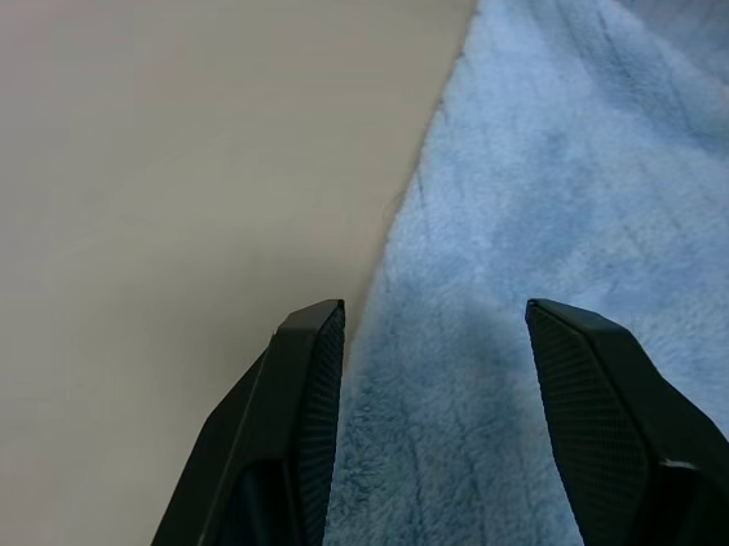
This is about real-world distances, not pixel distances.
A straight line from point [698, 80] to point [446, 524] would be 5.9 in long.
A straight line from point [363, 275] to point [684, 360] would be 3.1 in long.
A straight line from point [600, 47] to point [624, 101] would be 0.9 in long.
In camera coordinates, point [446, 524] has a depth of 3.6 in.
In this photo, of point [652, 417] and point [684, 360], the more distant one is point [684, 360].
